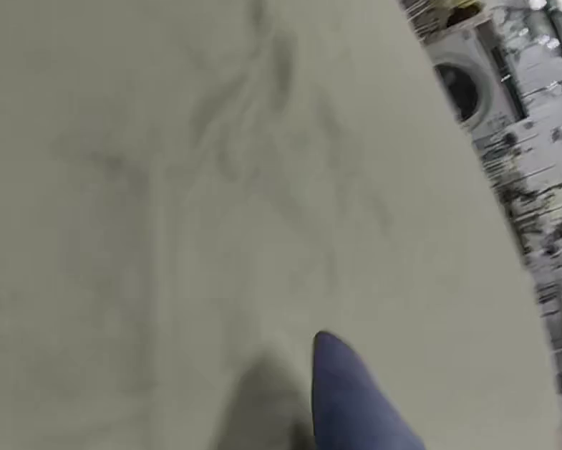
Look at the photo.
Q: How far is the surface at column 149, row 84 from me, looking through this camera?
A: It's about 13.5 centimetres away.
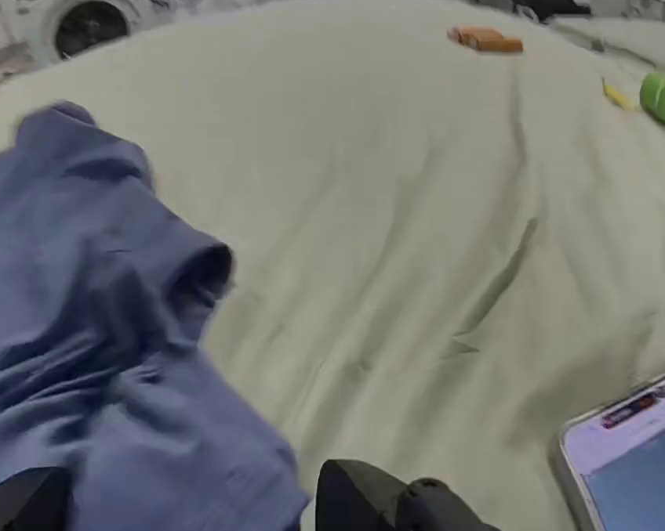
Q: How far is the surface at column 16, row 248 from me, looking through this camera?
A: It's about 21.0 centimetres away.
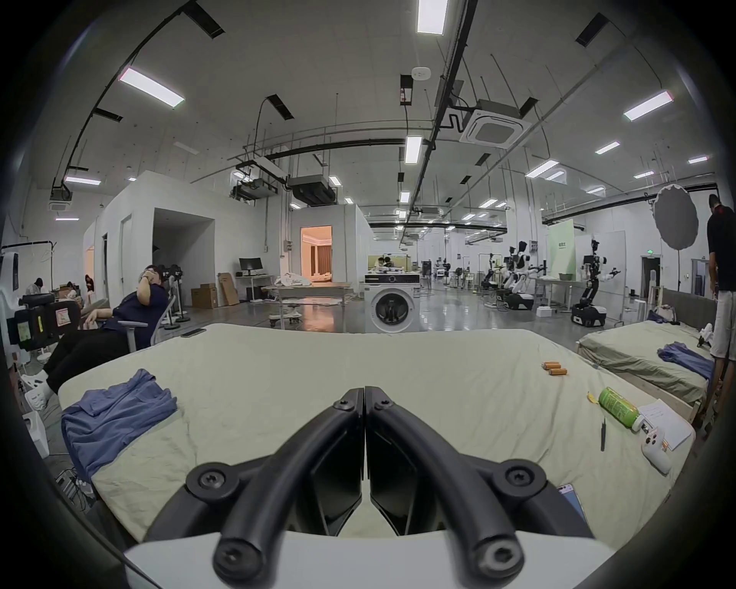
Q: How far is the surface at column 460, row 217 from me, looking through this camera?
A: It's about 831.0 centimetres away.
